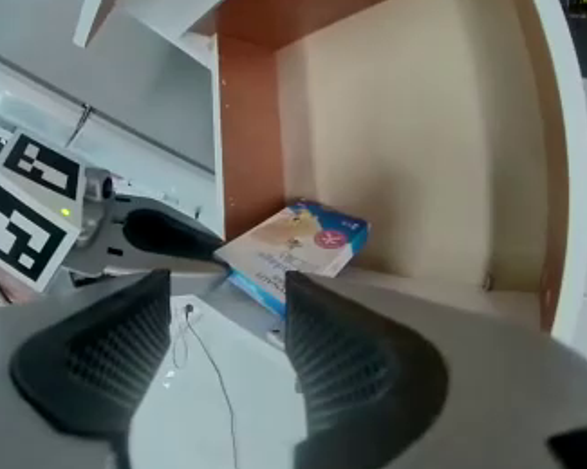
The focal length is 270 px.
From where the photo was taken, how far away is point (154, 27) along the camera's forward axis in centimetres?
20.2

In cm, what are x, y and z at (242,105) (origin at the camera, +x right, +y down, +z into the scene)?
(-5.5, -14.6, 28.6)

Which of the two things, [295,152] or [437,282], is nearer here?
[437,282]

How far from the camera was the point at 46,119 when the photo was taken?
1.410 feet

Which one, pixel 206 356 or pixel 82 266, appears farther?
pixel 206 356

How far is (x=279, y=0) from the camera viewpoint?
196 millimetres

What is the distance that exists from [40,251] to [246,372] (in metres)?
0.82

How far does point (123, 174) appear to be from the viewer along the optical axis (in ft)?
2.76

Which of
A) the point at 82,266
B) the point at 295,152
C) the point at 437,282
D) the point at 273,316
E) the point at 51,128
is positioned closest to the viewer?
the point at 82,266

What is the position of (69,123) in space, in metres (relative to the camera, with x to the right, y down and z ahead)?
(-0.470, -0.206, 0.418)

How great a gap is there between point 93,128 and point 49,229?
49.5cm

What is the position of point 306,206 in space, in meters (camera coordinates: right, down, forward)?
(0.015, -0.031, 0.319)

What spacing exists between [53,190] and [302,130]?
10.72 inches

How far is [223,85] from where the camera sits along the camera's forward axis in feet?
0.85

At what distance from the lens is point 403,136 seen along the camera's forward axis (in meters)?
0.25

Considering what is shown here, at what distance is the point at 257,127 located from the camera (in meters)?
0.31

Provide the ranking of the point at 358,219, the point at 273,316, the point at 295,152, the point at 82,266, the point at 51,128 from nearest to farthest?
the point at 82,266, the point at 273,316, the point at 358,219, the point at 295,152, the point at 51,128

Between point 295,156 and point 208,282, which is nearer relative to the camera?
point 208,282

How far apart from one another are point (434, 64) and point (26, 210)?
33.0cm

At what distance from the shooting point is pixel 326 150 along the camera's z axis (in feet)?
1.01

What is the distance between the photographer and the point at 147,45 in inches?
19.45

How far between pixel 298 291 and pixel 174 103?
65.7 centimetres

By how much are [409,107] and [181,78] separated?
60.4 centimetres
